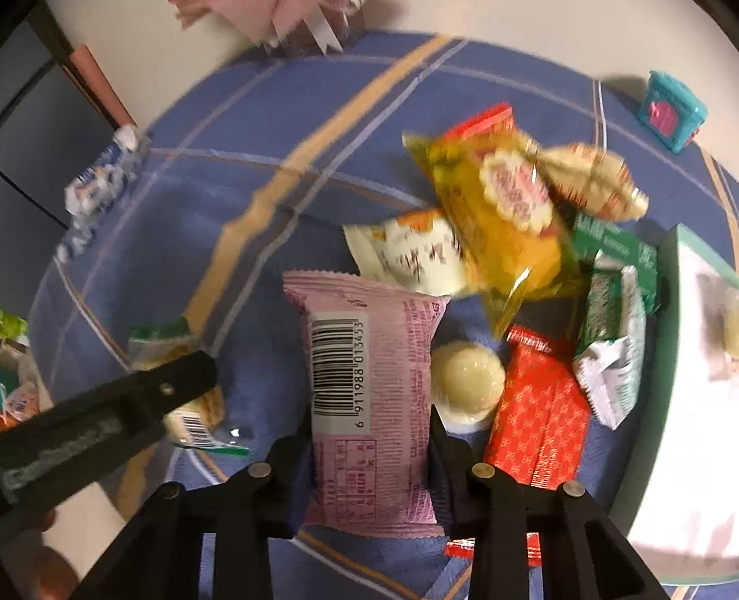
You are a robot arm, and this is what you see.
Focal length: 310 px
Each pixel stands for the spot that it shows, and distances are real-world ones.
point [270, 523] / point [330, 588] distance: 0.112 m
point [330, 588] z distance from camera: 0.109 m
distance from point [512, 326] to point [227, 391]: 0.161 m
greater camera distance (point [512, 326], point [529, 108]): point [529, 108]
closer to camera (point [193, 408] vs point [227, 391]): point [193, 408]
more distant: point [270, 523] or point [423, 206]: point [423, 206]
